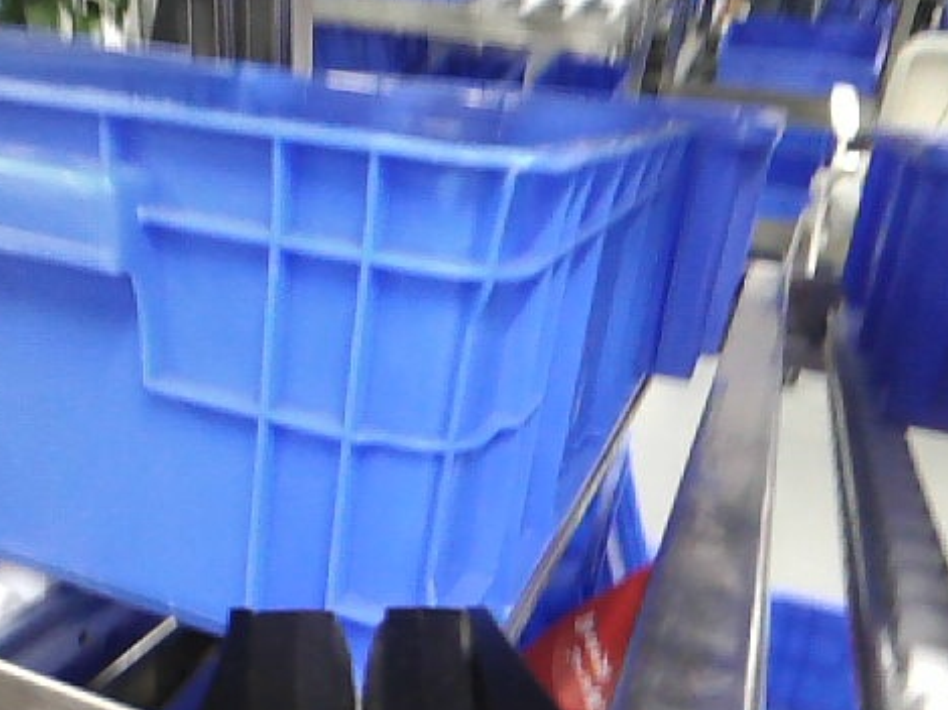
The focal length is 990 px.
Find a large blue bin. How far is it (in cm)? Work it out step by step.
Pixel: (924, 271)
Edges: (923, 136), (923, 424)
Size in pixels = 424 - 136 = 288 px
Real size: about 17.8 cm
Distance from the camera = focal length * real size / size in pixels = 990 * 17.8 / 288 = 61.2 cm
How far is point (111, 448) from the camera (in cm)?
31.0
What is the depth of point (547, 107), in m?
0.607
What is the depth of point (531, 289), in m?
0.278
